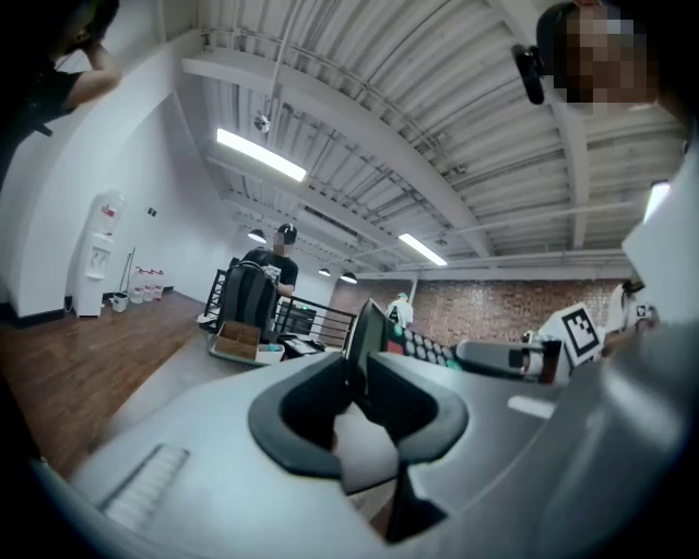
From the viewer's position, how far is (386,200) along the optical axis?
2.664m

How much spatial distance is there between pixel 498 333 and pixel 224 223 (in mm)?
7313

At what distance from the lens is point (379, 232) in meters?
3.653

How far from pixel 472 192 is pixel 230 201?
17.529ft

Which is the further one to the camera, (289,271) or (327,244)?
(327,244)

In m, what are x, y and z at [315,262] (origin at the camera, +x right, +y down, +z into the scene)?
(-1.259, -0.407, 5.799)

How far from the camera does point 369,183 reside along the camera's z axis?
2399 millimetres

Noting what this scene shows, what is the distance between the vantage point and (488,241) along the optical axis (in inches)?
97.74

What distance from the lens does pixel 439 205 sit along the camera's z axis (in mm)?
1894

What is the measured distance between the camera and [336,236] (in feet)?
13.350

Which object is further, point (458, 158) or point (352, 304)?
point (352, 304)

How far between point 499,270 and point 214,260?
24.019ft

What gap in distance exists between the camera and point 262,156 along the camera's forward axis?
150.5cm

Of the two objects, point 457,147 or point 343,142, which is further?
point 343,142

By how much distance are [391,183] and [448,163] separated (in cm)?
87.4

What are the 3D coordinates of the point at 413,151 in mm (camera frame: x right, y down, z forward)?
(708, -1380, 1528)

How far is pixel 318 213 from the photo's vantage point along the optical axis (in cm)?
338.5

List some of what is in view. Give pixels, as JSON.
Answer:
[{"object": "calculator", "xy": [368, 324]}]
